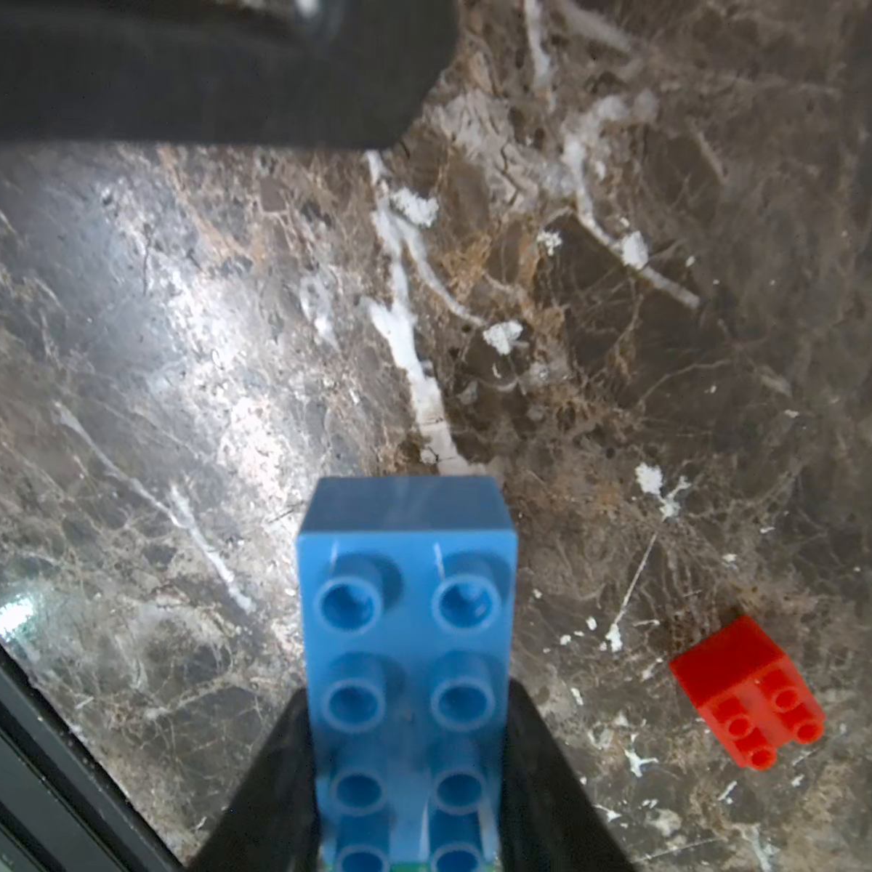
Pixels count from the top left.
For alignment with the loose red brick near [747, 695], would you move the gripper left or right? Right.
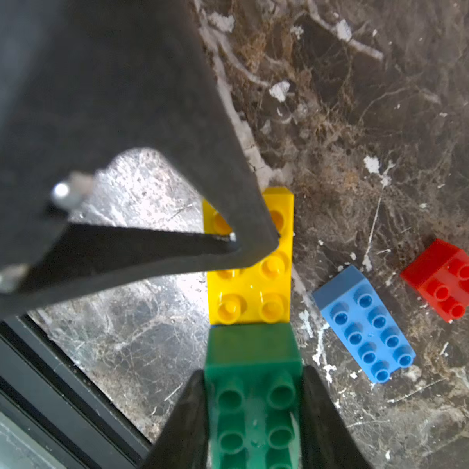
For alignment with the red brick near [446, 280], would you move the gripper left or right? Right.
